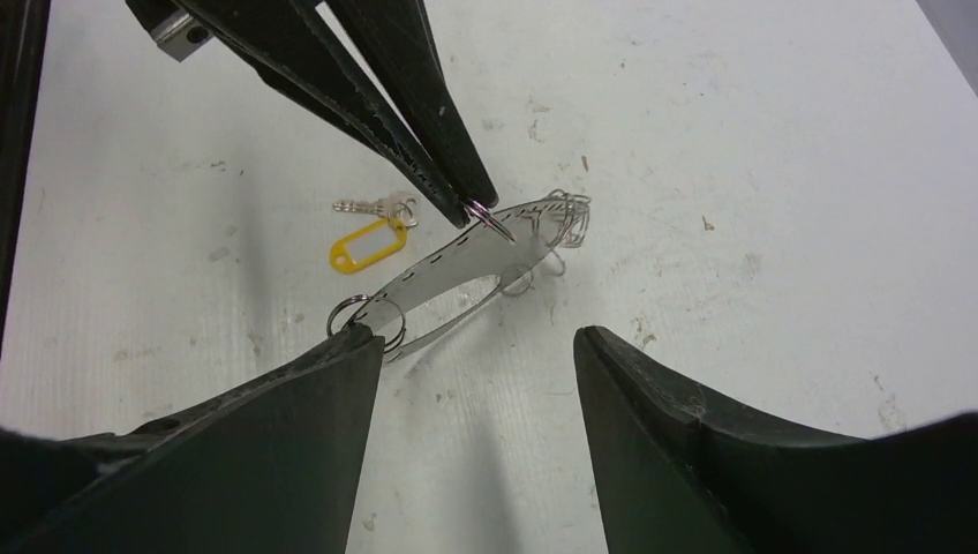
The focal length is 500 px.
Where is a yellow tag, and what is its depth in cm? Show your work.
Position in the image: (344, 262)
Edge pixels: (331, 264), (404, 227)
Size in the image = sqrt((404 - 331)**2 + (264 - 227)**2) = 82 px
True size ~ 4.9 cm
Distance = focal length * true size / size in the image = 500 * 4.9 / 82 = 29.9 cm
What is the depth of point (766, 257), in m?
0.334
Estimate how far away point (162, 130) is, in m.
0.317
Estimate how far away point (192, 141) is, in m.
0.317
